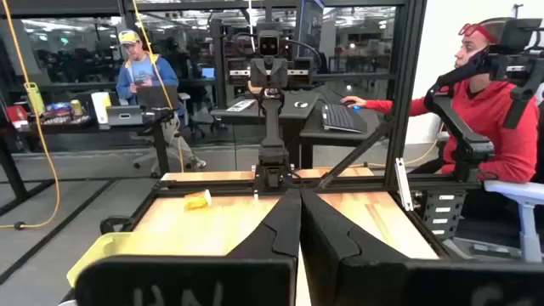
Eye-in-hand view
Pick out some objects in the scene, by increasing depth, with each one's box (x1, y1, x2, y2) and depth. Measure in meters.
- yellow plastic bin: [66, 232, 182, 287], 0.595 m
- black keyboard: [321, 105, 367, 133], 1.366 m
- black laptop: [136, 85, 179, 110], 2.443 m

